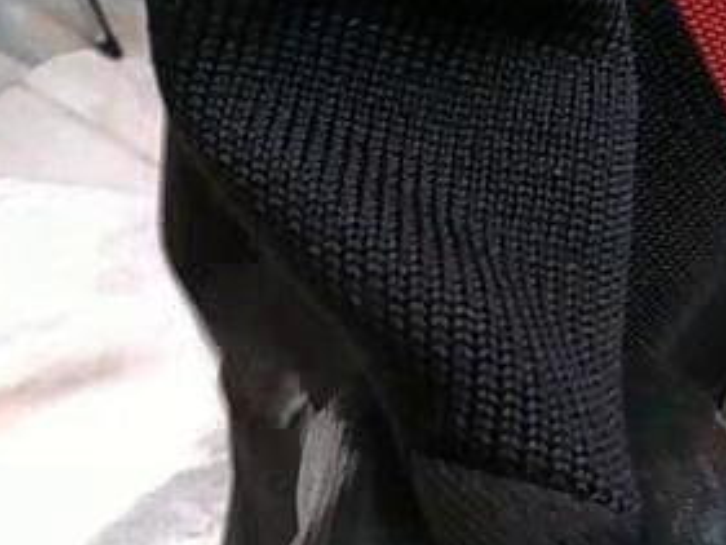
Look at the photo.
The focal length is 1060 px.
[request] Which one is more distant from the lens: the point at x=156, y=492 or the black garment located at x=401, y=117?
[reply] the point at x=156, y=492
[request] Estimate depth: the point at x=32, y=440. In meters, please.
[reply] 1.060 m
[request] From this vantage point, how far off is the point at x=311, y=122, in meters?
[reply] 0.065 m
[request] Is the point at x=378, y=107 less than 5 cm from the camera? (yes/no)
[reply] no
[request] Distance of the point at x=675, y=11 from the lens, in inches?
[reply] 3.3 in
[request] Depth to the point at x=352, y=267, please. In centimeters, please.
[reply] 6.2 cm
